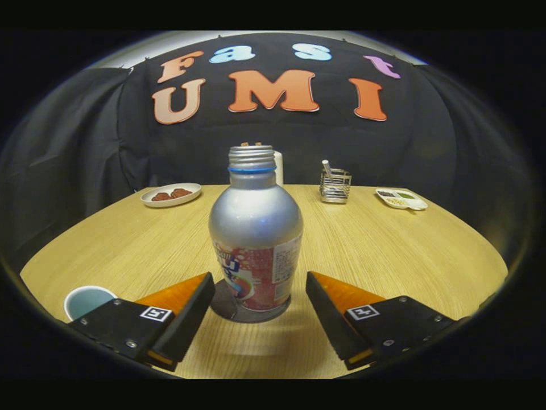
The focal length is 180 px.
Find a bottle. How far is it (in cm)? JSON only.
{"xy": [255, 233], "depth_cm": 11.4}
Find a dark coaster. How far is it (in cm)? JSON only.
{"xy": [227, 307], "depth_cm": 18.3}
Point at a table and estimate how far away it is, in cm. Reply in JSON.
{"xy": [397, 256], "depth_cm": 23.7}
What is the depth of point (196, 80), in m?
0.654
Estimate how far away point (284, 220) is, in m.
0.118
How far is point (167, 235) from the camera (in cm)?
36.0
